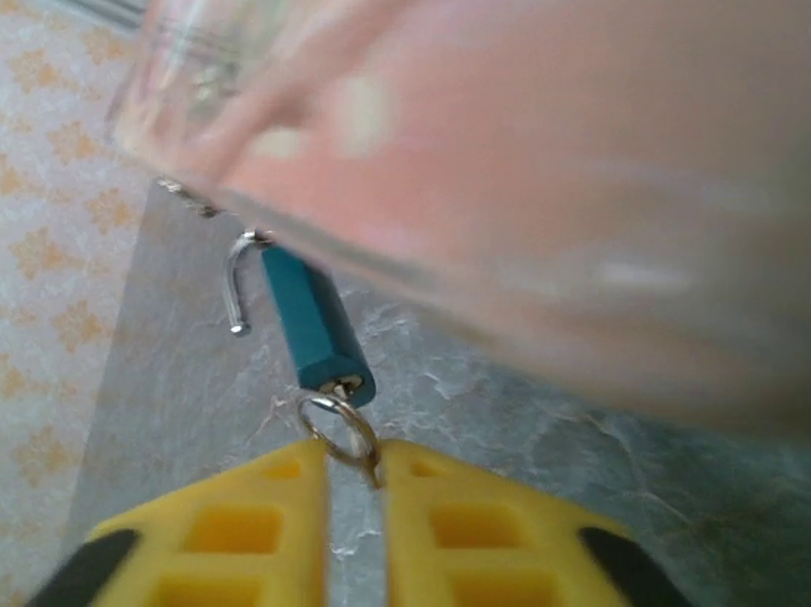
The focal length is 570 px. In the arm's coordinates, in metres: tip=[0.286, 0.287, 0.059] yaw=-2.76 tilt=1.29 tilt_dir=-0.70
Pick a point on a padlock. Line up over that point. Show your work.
Padlock: pixel (314, 322)
Going straight down, the gripper lands at: (358, 466)
Offset right in the picture ≈ 0.002 m
Offset up in the picture ≈ 0.023 m
Picture right, in the arm's axes = (cos(yaw), sin(yaw)) = (cos(-2.76), sin(-2.76)) = (-0.928, -0.372)
Picture up, in the arm's axes = (-sin(yaw), cos(yaw)) = (0.372, -0.928)
Move = offset right * picture right + offset up * picture up = 0.002 * (-0.928, -0.372) + 0.023 * (0.372, -0.928) = (0.007, -0.022) m
New position = tip + move = (0.286, 0.287) + (0.007, -0.022) = (0.293, 0.265) m
Length of the move = sqrt(0.007^2 + (-0.022)^2) = 0.023 m
Lined up before the move (within 0.02 m)? 0.023 >= 0.02, so no
